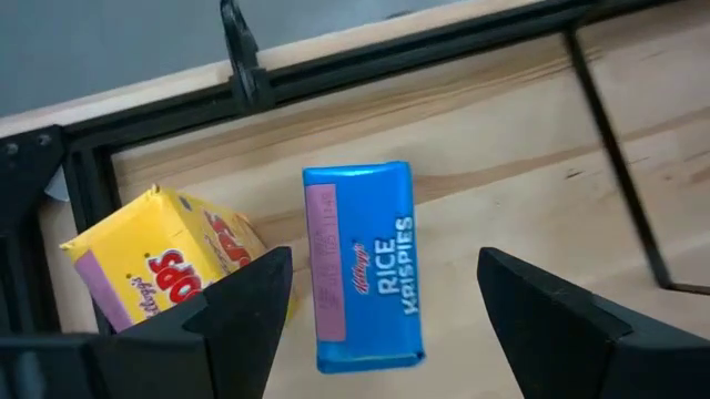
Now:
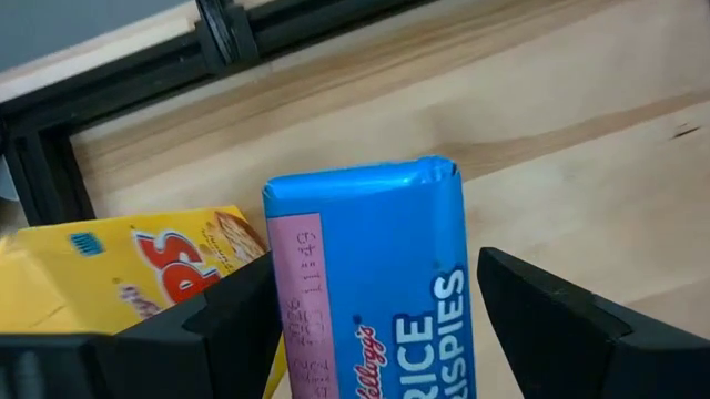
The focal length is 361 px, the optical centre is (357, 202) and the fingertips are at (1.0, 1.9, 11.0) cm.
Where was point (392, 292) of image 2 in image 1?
[373, 225]
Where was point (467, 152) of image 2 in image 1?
[421, 182]
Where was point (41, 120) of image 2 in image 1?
[95, 139]
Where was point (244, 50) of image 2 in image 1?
[264, 98]
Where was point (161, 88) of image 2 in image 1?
[196, 121]
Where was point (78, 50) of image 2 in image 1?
[124, 91]
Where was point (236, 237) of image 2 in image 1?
[250, 233]
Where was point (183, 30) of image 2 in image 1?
[215, 82]
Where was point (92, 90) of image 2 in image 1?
[138, 120]
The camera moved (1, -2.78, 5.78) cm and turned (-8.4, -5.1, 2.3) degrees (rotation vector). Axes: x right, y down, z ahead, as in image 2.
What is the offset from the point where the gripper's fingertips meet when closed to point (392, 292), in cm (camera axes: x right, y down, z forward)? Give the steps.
Match in image 1: (373, 225)
Lens distortion: small
With the camera's turn undone = (373, 225) rotated by (8.4, 5.1, -2.3) degrees = (405, 171)
Disparity in y = 171 - 292 = -121 px
Pixels from centre = 171 - 202 = -31 px
Depth = (focal length * move down - pixels from centre * move ahead) / disparity = (361 * (-2.78) - (-31) * 5.78) / (-121) = (-1003.58 - (-179.18)) / (-121) = -824.4 / (-121) = 6.8 cm
Right of the camera = (x - centre x) * depth / focal length = (392 - 357) * 6.8 / 361 = 0.7 cm
Down from the camera = (y - centre y) * depth / focal length = (292 - 202) * 6.8 / 361 = 1.7 cm
From the fingertips = (right, down, depth) - fingertips = (0.7, 1.7, 6.8) - (1.0, 1.9, 11.0) = (-0.3, -0.2, -4.2) cm
If I closed now, would that point be between the fingertips? maybe
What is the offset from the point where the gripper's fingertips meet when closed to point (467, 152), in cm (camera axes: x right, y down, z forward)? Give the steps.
Match in image 1: (421, 182)
Lens distortion: small
With the camera's turn undone = (421, 182) rotated by (8.4, 5.1, -2.3) degrees = (454, 124)
Disparity in y = 124 - 152 = -28 px
Pixels from centre = 124 - 202 = -78 px
Depth = (focal length * move down - pixels from centre * move ahead) / disparity = (361 * (-2.78) - (-78) * 5.78) / (-28) = (-1003.58 - (-450.84)) / (-28) = -552.74 / (-28) = 19.7 cm
Right of the camera = (x - centre x) * depth / focal length = (467 - 357) * 19.7 / 361 = 6.0 cm
Down from the camera = (y - centre y) * depth / focal length = (152 - 202) * 19.7 / 361 = -2.7 cm
From the fingertips = (right, down, depth) - fingertips = (6.0, -2.7, 19.7) - (1.0, 1.9, 11.0) = (5.0, -4.6, 8.7) cm
If I closed now, would that point be between the fingertips? no
